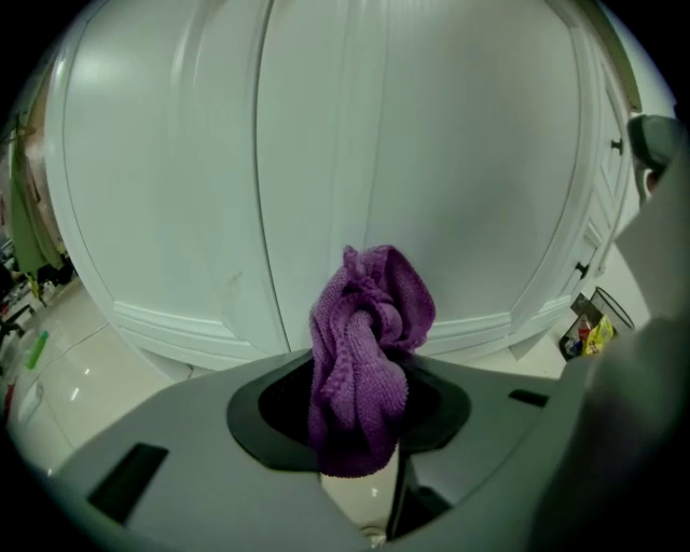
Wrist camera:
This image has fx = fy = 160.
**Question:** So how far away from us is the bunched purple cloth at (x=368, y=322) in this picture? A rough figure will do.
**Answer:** about 8cm

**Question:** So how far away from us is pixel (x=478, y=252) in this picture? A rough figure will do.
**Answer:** about 10cm

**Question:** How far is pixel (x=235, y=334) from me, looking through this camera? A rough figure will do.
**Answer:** about 11cm

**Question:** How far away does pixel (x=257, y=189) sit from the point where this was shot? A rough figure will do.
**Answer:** about 6cm

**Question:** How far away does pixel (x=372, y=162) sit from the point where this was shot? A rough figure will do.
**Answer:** about 6cm

